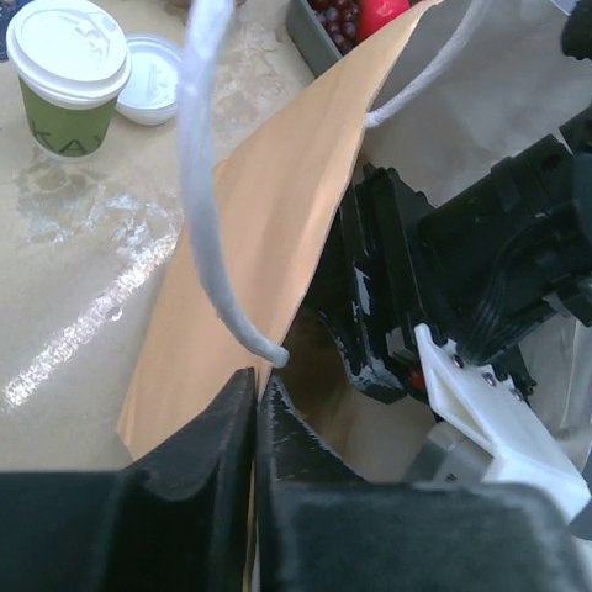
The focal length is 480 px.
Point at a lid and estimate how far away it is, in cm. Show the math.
Pixel: (68, 49)
Endpoints: (9, 52), (128, 52)
Apparent size = 128 - 9 = 119 px
Physical size ≈ 8.3 cm
Depth = focal length · physical size / apparent size = 480 · 8.3 / 119 = 33.5 cm
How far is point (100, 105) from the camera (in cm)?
37.7
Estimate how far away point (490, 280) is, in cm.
16.3
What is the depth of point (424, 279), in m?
0.170
